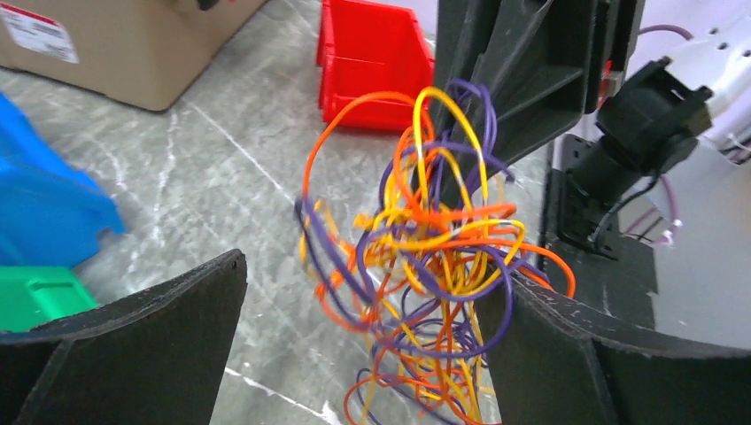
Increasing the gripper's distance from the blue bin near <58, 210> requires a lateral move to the right.
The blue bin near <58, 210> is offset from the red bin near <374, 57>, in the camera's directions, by 18.8 centimeters to the left, 21.5 centimeters down and 30.3 centimeters back.
